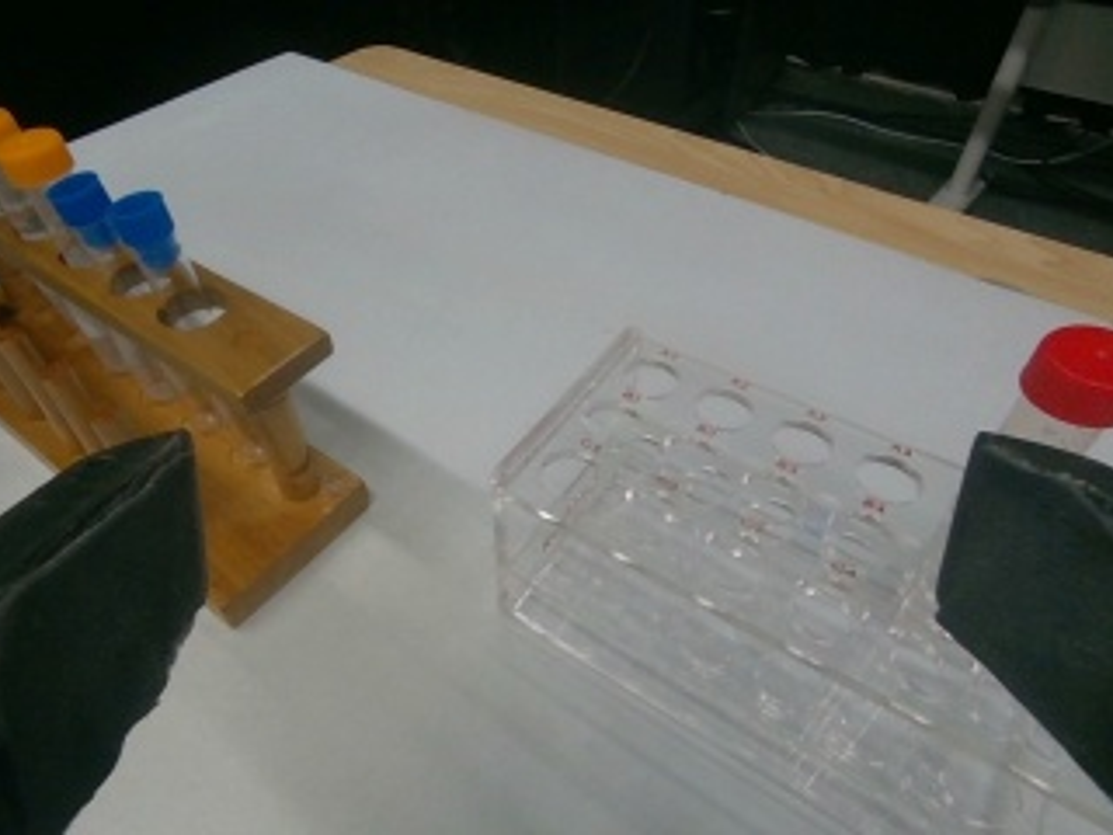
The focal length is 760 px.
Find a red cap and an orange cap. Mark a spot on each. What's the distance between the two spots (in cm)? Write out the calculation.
Red cap: at (1090, 374), depth ≈ 14.8 cm
Orange cap: at (36, 158), depth ≈ 23.9 cm
Offset across the image ≈ 27.4 cm
Depth offset = 23.9 − 14.8 = 9.1 cm
Distance = √(offset across the image² + depth offset²) = √(27.4² + 9.1²) = 28.9 cm
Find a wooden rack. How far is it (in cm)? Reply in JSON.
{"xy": [5, 339], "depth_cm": 25.6}
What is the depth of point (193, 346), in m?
0.230
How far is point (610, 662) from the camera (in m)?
0.243
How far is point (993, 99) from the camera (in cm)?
141.2
